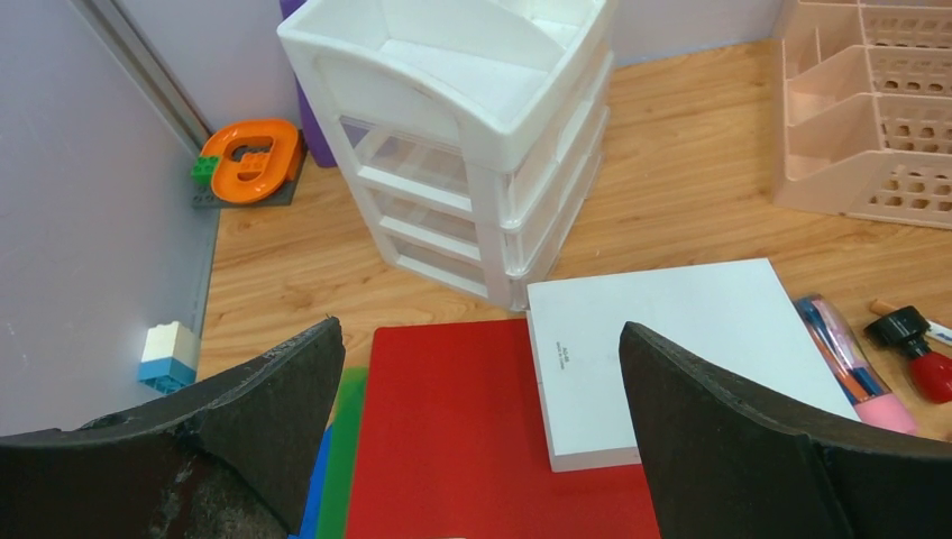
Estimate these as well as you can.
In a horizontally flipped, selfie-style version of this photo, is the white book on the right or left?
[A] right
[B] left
B
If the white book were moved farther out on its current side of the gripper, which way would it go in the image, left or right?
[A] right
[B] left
A
